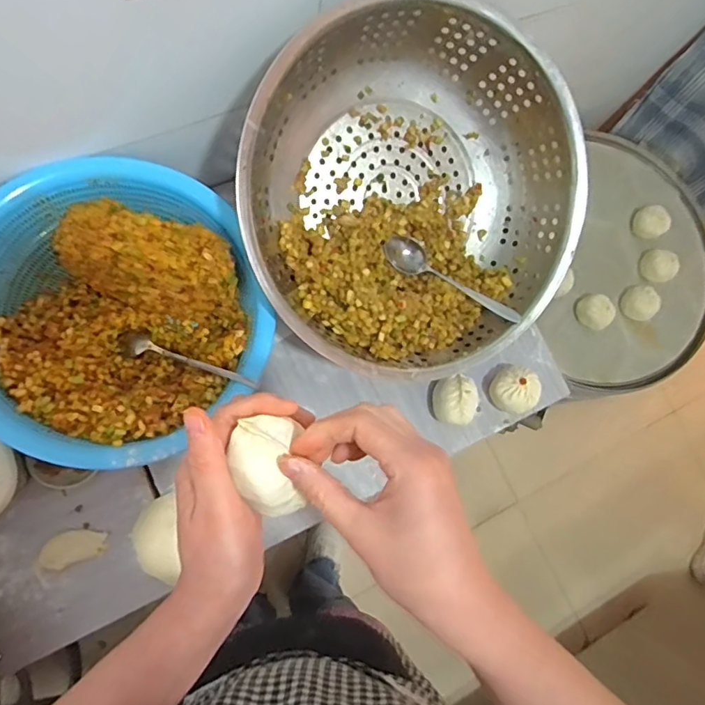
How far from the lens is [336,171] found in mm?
646

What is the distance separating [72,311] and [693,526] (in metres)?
1.790

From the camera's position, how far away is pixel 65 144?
1.924ft

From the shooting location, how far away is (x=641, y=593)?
149.2 centimetres

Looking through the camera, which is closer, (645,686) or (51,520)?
(51,520)

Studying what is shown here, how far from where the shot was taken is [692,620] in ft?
4.418

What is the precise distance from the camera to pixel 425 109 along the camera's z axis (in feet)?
2.174

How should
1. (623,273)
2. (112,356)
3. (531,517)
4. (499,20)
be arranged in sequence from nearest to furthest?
(499,20) → (112,356) → (623,273) → (531,517)

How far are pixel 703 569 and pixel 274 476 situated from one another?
175.4cm

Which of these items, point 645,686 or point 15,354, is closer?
point 15,354

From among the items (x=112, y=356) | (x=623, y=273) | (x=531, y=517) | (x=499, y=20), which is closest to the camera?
(x=499, y=20)

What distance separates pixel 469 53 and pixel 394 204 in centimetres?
18.5

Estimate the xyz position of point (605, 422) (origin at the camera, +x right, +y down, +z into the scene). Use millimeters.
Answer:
(770, 214, 1617)

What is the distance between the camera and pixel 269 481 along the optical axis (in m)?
0.316

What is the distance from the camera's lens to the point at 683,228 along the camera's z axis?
116.4cm

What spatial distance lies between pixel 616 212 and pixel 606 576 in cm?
104.4

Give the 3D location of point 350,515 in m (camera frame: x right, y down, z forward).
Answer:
(-0.001, 0.089, 0.291)

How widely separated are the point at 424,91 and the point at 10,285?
20.84 inches

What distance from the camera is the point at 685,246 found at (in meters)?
1.163

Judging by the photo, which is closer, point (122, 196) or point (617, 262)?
point (122, 196)

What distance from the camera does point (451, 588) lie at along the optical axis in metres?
0.278

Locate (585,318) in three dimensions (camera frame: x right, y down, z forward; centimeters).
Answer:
(46.1, -6.7, 104.9)

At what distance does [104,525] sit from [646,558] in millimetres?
1562
